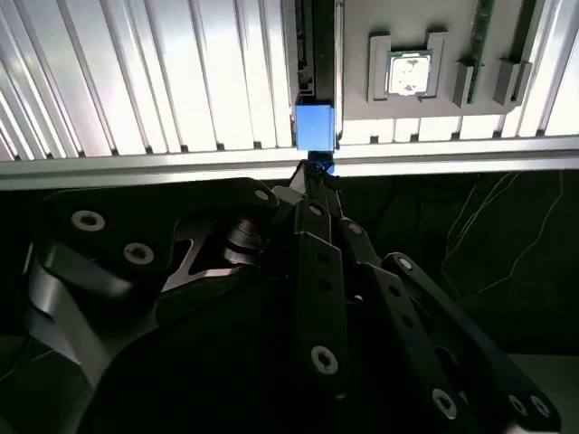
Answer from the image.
Q1. nearer the camera? the disk near [316, 127] or the grey fixture plate near [403, 108]
A1. The disk

Q2. From this photo, how wide is the disk near [316, 127]? Roughly is fine.
A2. 2 cm

Q3. Estimate depth: the processor chip near [410, 72]. Roughly is fine.
A3. 30 cm

Q4. how far between the disk near [316, 127] and the grey fixture plate near [403, 108]
Roughly is fine.
A4. 17 cm

